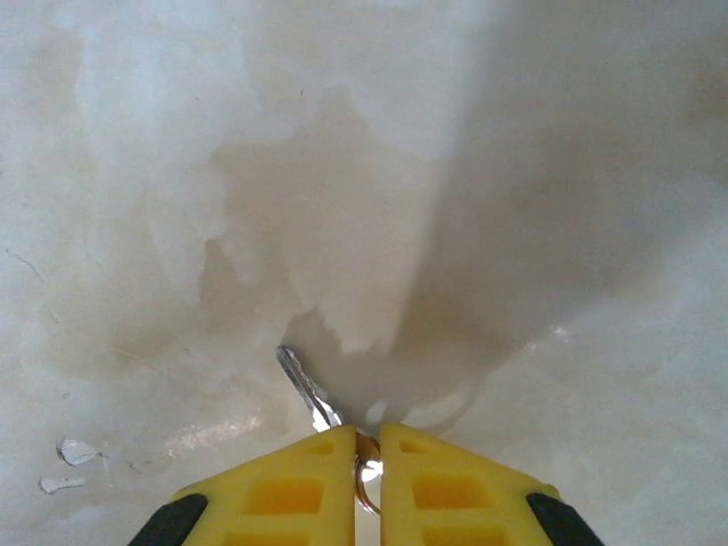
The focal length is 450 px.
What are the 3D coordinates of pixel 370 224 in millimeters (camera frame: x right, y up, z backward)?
(1, 10, -87)

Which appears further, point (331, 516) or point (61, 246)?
point (61, 246)

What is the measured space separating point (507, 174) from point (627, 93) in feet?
0.082

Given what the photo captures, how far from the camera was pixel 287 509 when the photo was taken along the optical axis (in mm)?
73

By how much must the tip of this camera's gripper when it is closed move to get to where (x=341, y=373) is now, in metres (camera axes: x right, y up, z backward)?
(-0.005, 0.015, -0.001)

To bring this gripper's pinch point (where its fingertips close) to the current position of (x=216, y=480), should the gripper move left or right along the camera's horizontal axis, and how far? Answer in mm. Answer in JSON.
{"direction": "left", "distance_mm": 23}

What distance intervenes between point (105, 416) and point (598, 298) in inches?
4.27

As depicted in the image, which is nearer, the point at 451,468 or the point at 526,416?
the point at 451,468

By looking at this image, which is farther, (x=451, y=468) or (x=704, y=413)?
(x=704, y=413)

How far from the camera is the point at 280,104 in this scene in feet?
0.268

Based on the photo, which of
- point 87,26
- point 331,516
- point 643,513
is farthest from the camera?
point 643,513

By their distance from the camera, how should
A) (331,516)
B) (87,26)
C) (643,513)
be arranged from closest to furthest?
(331,516) → (87,26) → (643,513)

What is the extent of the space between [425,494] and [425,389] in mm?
26

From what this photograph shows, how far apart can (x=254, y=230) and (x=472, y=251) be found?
0.043 meters

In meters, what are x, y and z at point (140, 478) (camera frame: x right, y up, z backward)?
(-0.052, -0.046, -0.103)

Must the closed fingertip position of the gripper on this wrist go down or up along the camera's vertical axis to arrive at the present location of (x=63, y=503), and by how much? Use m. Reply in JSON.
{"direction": "down", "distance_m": 0.018}

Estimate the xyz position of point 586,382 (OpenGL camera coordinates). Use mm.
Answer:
(47, -22, -94)

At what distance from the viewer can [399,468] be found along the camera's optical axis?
7.1 centimetres

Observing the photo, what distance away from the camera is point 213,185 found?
86mm

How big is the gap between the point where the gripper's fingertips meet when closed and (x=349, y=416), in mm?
7

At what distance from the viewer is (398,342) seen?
3.65 inches

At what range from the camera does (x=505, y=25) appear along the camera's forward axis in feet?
0.254

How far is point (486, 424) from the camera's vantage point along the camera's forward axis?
0.097m

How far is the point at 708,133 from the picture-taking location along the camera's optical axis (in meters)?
0.081

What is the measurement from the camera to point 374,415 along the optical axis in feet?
0.318

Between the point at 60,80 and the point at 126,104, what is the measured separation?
0.013m

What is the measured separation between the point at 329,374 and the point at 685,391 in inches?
2.96
